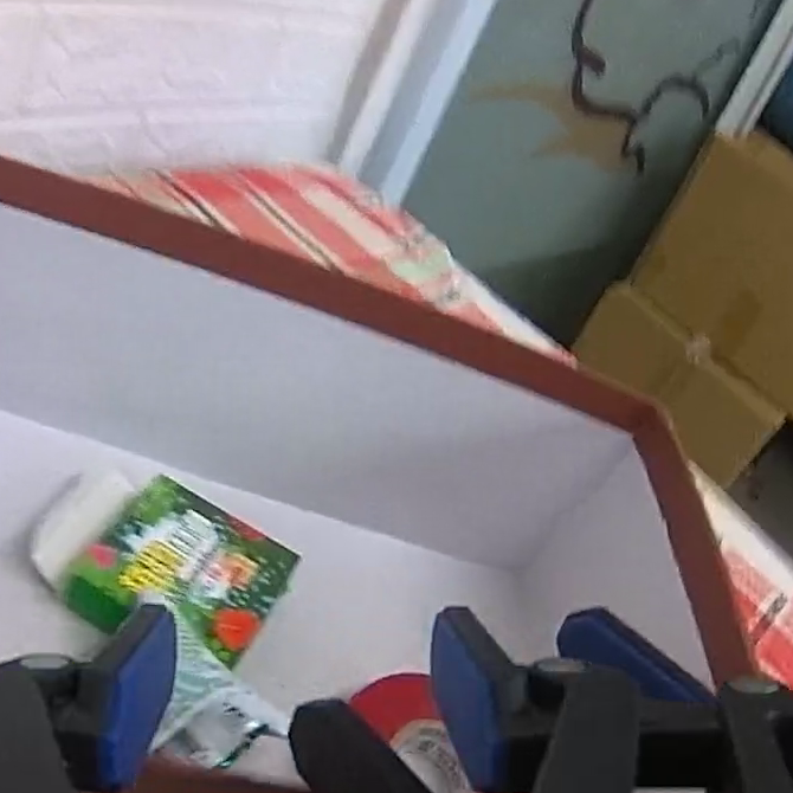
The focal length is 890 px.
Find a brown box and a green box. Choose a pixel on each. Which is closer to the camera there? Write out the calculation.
Brown box: pixel (762, 258), depth ≈ 111.0 cm
Green box: pixel (178, 547), depth ≈ 29.6 cm
Comparison: 29.6 < 111.0
Closer to the camera: green box
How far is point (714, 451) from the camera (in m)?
1.19
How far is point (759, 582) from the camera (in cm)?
42.5
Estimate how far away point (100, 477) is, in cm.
31.9
